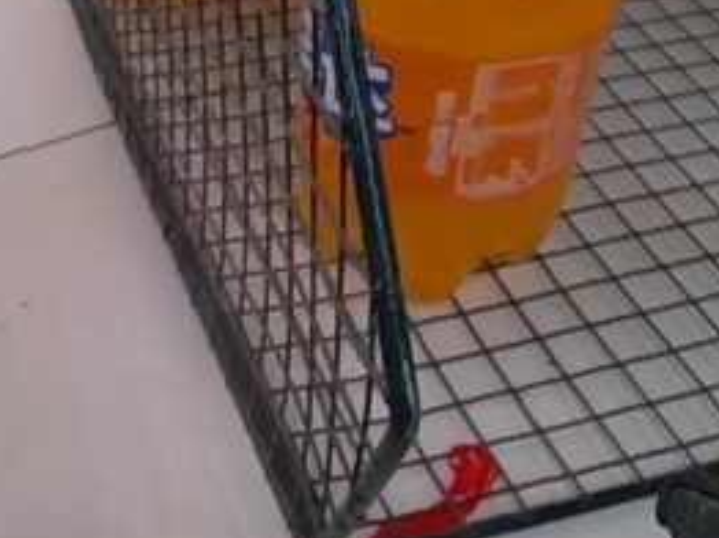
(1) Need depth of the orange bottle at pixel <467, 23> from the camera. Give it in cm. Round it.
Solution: The orange bottle at pixel <467, 23> appears at a camera distance of 21 centimeters.
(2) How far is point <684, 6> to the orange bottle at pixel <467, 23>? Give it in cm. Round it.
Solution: The vector from point <684, 6> to the orange bottle at pixel <467, 23> has a length of 18 centimeters.
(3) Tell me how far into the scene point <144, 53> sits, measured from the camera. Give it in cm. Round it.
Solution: Point <144, 53> has a depth from the camera of 26 centimeters.
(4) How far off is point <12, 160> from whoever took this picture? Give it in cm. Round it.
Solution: Relative to the camera, point <12, 160> sits at a depth of 28 centimeters.
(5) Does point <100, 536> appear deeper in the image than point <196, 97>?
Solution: No
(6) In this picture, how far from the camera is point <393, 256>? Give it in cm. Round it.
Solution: In camera coordinates, point <393, 256> has a depth of 14 centimeters.
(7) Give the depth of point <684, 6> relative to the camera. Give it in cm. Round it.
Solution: The camera depth at point <684, 6> is 37 centimeters.
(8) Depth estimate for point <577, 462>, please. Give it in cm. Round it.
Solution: Looking through the camera, point <577, 462> is about 23 centimeters away.
